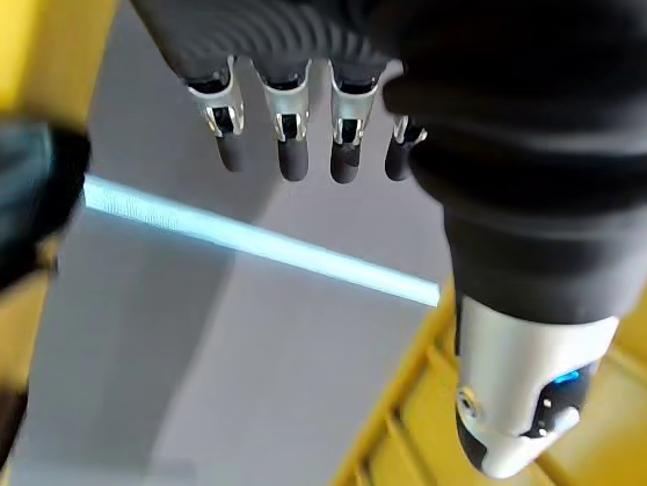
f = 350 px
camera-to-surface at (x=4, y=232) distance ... 28cm.
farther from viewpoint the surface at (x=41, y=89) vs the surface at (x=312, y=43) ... The surface at (x=41, y=89).
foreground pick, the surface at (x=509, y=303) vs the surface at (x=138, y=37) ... The surface at (x=509, y=303).
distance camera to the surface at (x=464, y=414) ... 8cm.
